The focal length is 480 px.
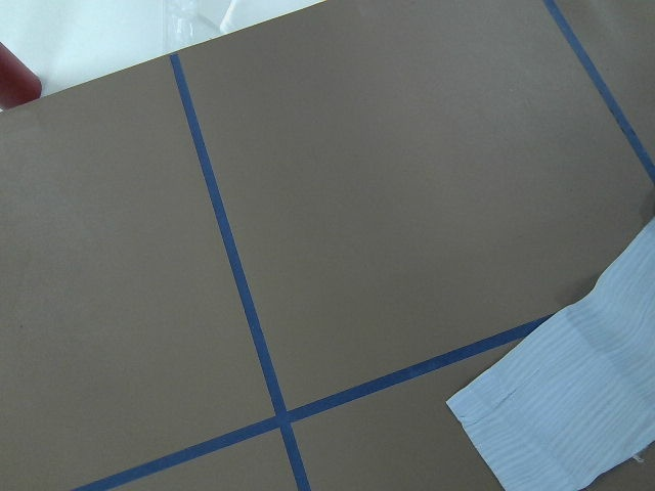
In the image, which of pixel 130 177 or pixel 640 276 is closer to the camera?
pixel 640 276

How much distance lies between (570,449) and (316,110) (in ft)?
1.263

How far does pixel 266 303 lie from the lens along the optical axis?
43.9 cm

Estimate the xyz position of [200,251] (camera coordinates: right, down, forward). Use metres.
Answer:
(-0.123, 0.003, 0.457)

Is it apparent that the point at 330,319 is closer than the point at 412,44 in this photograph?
Yes

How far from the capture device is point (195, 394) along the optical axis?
421 millimetres

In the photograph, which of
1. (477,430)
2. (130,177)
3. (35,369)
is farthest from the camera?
(130,177)

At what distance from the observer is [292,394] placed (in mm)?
416

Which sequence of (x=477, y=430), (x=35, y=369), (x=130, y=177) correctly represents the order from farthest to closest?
(x=130, y=177) > (x=35, y=369) > (x=477, y=430)

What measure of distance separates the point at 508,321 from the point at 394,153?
0.191 m

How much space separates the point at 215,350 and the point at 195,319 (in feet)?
0.113

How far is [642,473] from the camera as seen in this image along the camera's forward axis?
380 mm

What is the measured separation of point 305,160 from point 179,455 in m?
0.294

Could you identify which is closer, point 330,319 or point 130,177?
point 330,319

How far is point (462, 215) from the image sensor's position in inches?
17.71

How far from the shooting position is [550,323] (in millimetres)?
416

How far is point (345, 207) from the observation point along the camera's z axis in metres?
0.460

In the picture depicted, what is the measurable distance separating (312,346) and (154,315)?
151mm

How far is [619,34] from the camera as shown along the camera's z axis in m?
0.491

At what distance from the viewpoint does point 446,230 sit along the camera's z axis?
1.466 feet

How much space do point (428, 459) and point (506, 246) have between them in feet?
0.657

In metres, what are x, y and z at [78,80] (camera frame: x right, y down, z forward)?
(-0.338, -0.228, 0.643)

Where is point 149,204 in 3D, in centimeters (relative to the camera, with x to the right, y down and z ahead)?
(-17.7, -4.4, 47.4)
